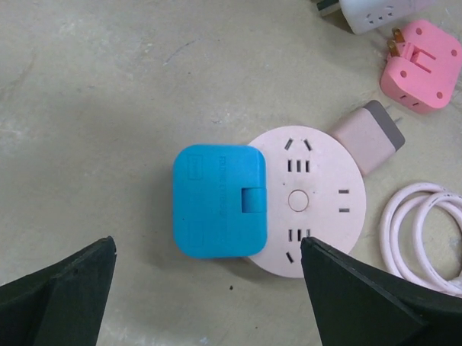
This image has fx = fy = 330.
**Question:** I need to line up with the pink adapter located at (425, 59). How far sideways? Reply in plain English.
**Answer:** The left/right displacement of the pink adapter located at (425, 59) relative to the tool tip is 171 millimeters to the right.

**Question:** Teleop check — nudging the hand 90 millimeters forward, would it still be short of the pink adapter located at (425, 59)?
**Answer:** yep

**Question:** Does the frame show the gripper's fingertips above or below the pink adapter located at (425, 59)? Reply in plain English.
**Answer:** In the frame, the gripper's fingertips are below the pink adapter located at (425, 59).

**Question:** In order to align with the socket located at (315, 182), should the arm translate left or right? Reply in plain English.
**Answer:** To line up with the socket located at (315, 182), the gripper must shift right.

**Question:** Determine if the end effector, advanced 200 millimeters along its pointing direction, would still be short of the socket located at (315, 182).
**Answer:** nope

